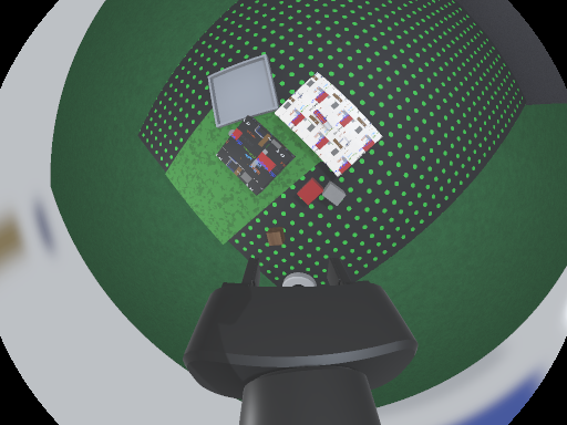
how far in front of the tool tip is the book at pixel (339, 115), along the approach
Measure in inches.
Estimated 8.8 inches.

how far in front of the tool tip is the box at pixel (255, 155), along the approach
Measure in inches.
Estimated 10.0 inches.

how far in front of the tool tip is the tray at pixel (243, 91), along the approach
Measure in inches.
Estimated 11.5 inches.

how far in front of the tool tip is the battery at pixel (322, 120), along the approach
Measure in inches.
Estimated 8.7 inches.

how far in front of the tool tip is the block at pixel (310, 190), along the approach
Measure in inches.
Estimated 9.5 inches.

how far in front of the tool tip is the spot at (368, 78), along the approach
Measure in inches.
Estimated 9.4 inches.

